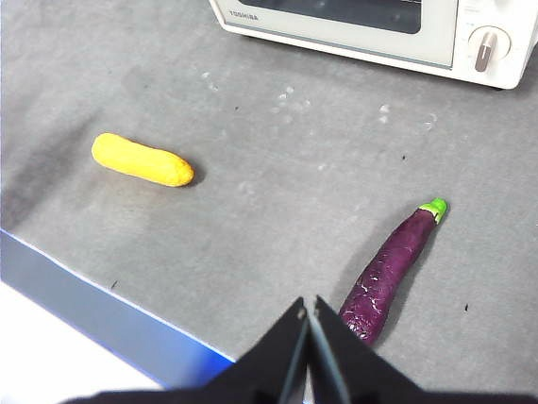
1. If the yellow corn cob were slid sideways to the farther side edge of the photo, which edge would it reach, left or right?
Right.
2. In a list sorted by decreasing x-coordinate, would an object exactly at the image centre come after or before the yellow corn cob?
Before.
